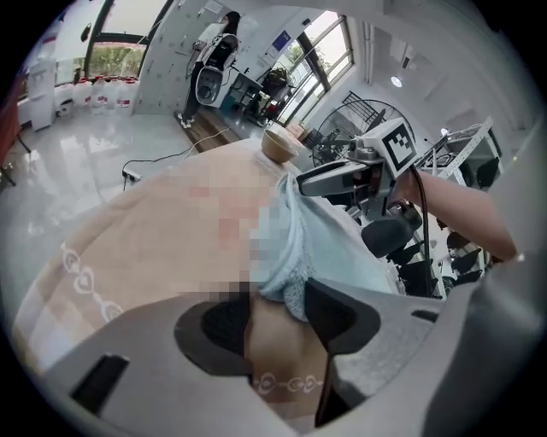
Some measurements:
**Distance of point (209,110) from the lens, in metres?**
About 1.73m

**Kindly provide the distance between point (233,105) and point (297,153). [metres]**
About 3.14m

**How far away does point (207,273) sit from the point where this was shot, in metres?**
About 0.09m

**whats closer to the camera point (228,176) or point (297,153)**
Point (228,176)

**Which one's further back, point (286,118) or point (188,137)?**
Point (286,118)

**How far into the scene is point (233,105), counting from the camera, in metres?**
About 2.27m

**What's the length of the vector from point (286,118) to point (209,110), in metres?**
About 3.42m

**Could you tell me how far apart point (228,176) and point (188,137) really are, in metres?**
About 1.83m

